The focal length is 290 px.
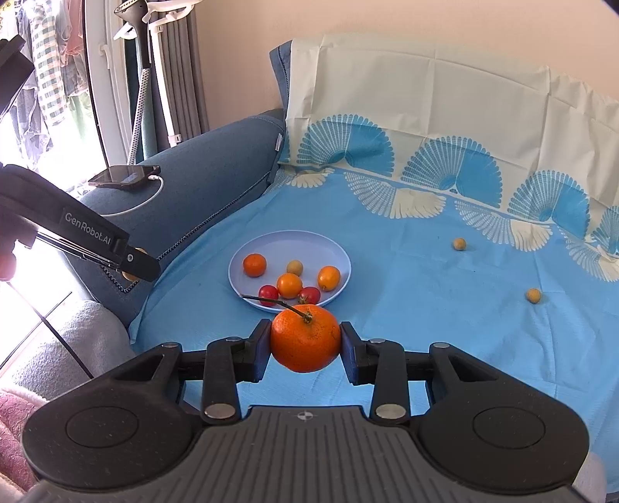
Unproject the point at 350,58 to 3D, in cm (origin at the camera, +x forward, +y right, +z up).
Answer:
(60.6, 11.2, 51.4)

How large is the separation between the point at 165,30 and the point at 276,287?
885 mm

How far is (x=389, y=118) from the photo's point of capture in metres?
0.639

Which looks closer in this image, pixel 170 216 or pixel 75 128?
pixel 170 216

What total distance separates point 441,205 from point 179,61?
39.87 inches

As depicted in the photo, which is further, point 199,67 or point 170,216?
point 199,67

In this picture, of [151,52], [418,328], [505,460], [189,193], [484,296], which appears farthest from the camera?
[151,52]

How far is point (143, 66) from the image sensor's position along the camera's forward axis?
628mm

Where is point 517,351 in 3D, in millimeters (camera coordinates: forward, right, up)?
(319, 302, -132)

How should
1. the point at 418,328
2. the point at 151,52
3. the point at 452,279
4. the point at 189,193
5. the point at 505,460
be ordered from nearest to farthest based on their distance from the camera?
the point at 505,460
the point at 418,328
the point at 452,279
the point at 189,193
the point at 151,52

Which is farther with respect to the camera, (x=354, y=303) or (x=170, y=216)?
(x=170, y=216)

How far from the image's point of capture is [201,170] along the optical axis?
20.79 inches

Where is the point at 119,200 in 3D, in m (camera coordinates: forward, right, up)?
(0.391, -0.303, 0.096)

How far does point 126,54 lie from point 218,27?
1.180 ft

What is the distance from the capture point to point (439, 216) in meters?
0.601

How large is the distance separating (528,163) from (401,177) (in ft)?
1.151

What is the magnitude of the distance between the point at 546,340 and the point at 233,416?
482mm

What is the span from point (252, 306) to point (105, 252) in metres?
0.285

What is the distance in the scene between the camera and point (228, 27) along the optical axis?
789 millimetres

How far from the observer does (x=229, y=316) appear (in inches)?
15.87

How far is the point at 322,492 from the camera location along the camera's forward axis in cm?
3.6

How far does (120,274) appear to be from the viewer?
14.49 inches

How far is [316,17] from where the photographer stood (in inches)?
26.77
